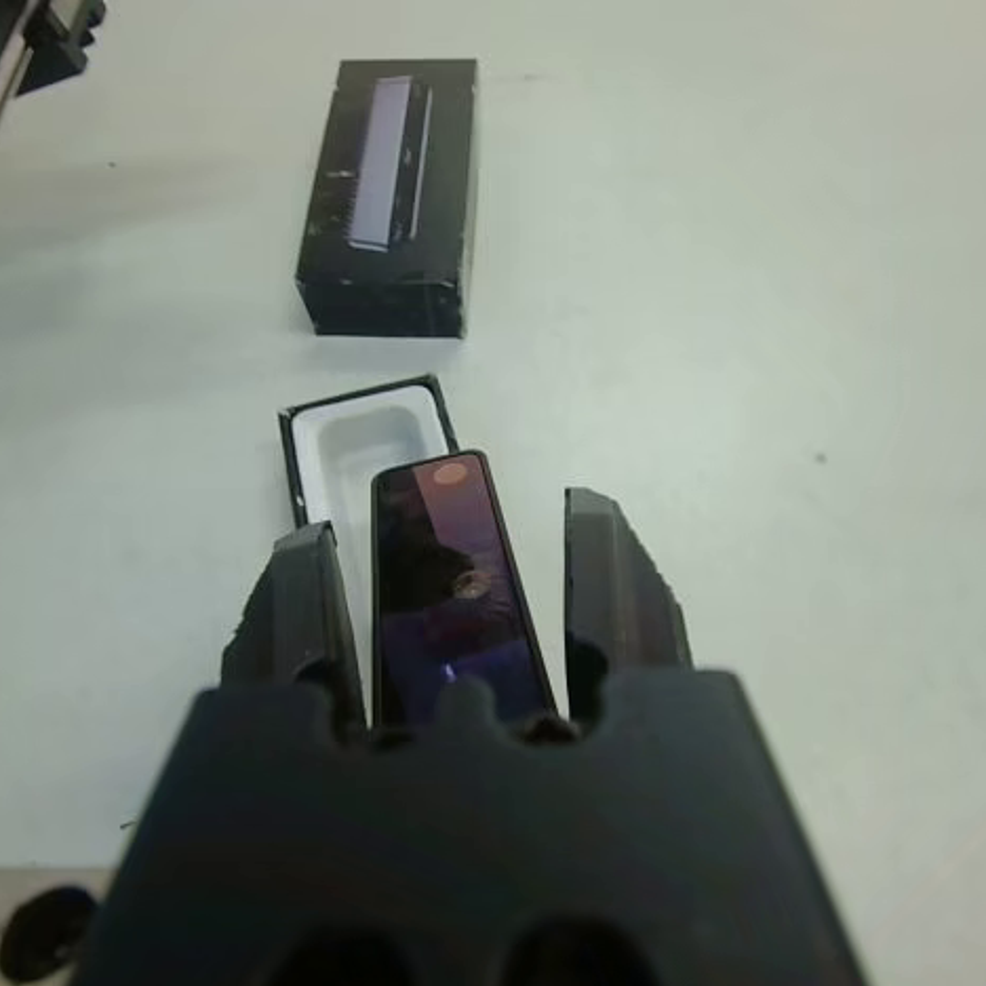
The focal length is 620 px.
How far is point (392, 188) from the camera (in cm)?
20.9
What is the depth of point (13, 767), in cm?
16.6
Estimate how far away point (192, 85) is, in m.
0.269
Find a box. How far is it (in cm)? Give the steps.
Location: (384, 262)
Endpoints: (313, 193), (473, 199)
Size in pixels = sqrt((473 - 313)**2 + (199 - 193)**2) = 160 px
Actual size ~ 5.4 cm
Depth = focal length * actual size / size in pixels = 620 * 5.4 / 160 = 20.9 cm
